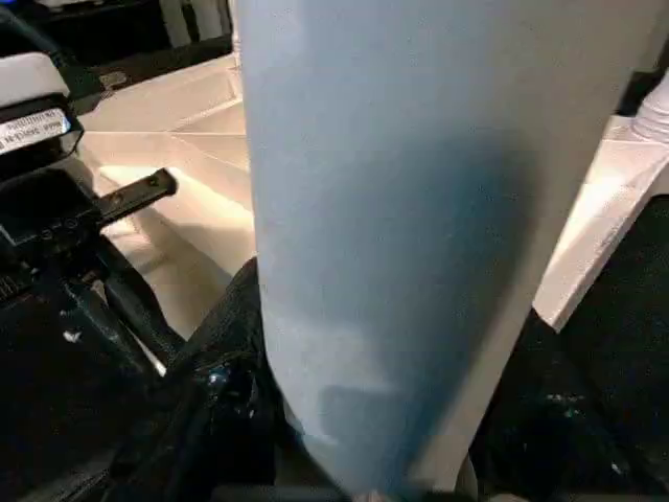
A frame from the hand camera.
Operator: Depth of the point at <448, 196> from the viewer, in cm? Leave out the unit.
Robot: 4.5
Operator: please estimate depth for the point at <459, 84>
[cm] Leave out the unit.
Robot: 3.9
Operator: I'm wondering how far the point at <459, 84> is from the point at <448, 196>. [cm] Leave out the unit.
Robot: 1.2
